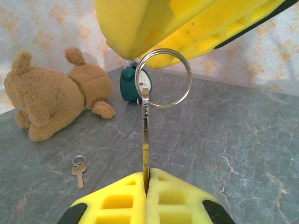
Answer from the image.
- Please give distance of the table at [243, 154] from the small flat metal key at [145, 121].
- 298 mm.
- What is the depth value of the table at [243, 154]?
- 306 mm.
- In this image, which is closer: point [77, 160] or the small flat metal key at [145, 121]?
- The small flat metal key at [145, 121].
